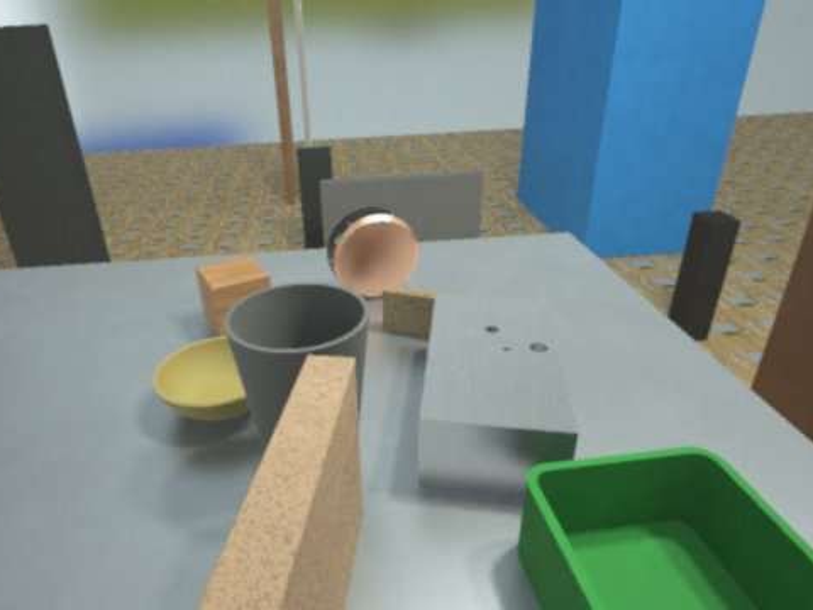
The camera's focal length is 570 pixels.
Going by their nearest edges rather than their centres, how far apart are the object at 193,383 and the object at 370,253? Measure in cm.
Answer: 12.2
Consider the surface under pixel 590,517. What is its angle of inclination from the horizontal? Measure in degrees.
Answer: 90
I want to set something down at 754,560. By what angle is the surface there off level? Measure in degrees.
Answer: 90
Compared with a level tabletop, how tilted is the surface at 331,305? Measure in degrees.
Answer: 83
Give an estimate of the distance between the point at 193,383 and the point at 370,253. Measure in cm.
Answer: 20.1
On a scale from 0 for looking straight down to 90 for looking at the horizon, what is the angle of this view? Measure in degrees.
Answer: 62
